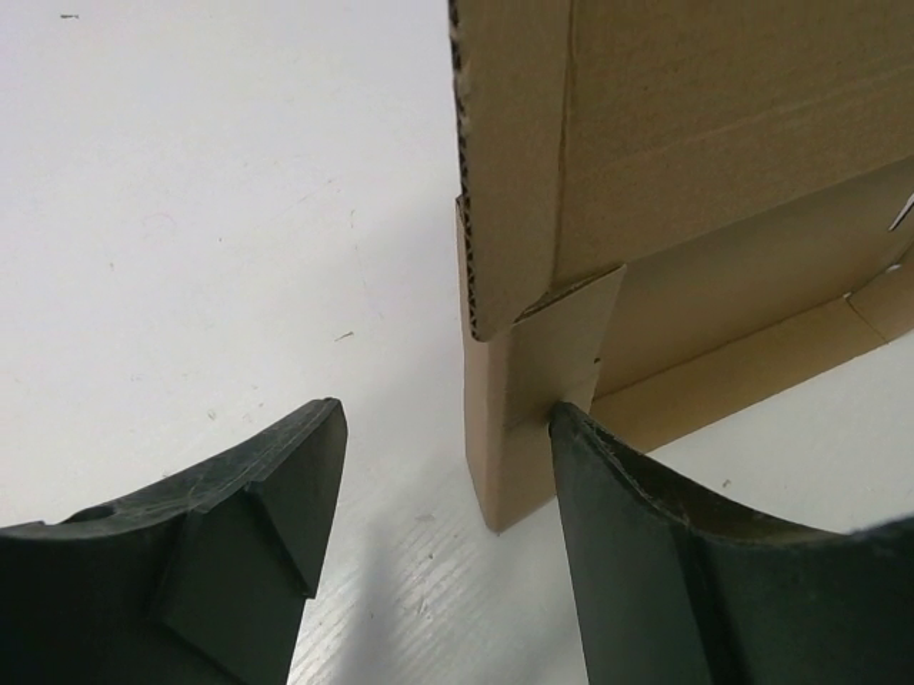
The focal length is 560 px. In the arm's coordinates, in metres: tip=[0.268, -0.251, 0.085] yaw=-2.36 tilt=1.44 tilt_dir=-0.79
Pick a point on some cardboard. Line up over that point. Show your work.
Cardboard: pixel (719, 150)
Going straight down, the gripper lands at: (445, 408)
Offset right in the picture ≈ 0.052 m
Offset up in the picture ≈ 0.023 m
Picture right, in the arm's axes = (cos(yaw), sin(yaw)) = (cos(-2.36), sin(-2.36)) = (-0.710, -0.704)
Picture up, in the arm's axes = (-sin(yaw), cos(yaw)) = (0.704, -0.710)
Move = offset right × picture right + offset up × picture up = 0.052 × (-0.710, -0.704) + 0.023 × (0.704, -0.710) = (-0.021, -0.053) m
Target = tip + move = (0.268, -0.251) + (-0.021, -0.053) = (0.247, -0.304) m
Length of the move = √((-0.021)² + (-0.053)²) = 0.057 m
Lined up before moving (within 0.02 m)? 0.057 ≥ 0.02, so no
